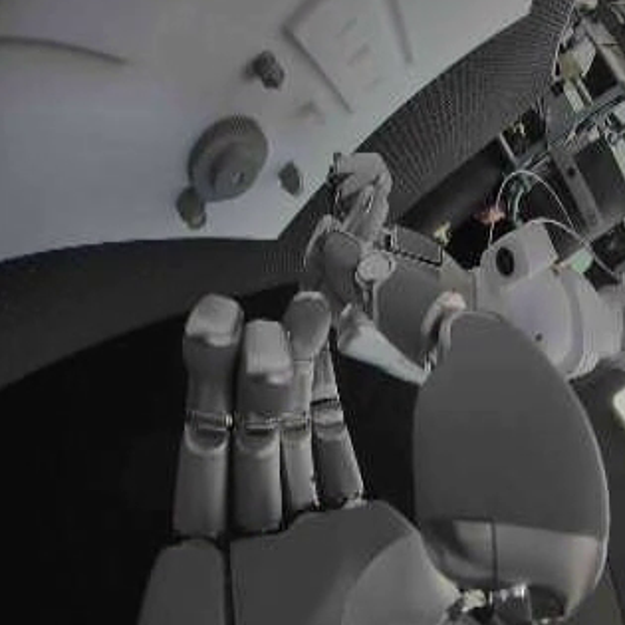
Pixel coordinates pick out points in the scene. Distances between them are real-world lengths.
* **est. distance the spot at pixel (185, 203) to the spot at pixel (258, 272):** 24.8 centimeters
* **depth at the spot at pixel (258, 272):** 43.8 centimeters
* **far object the spot at pixel (185, 203) vs the spot at pixel (272, 82):** the spot at pixel (185, 203)
* **the spot at pixel (272, 82) to the spot at pixel (274, 225) dist:** 19.5 centimeters
* **the spot at pixel (274, 225) range from camera:** 33.2 centimeters
